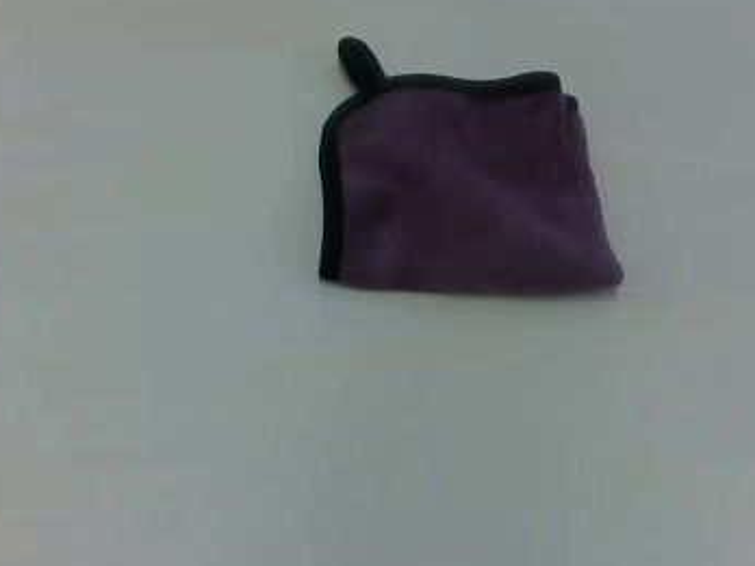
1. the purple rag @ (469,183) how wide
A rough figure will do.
12 cm
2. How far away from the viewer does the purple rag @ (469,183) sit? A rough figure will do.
58 cm
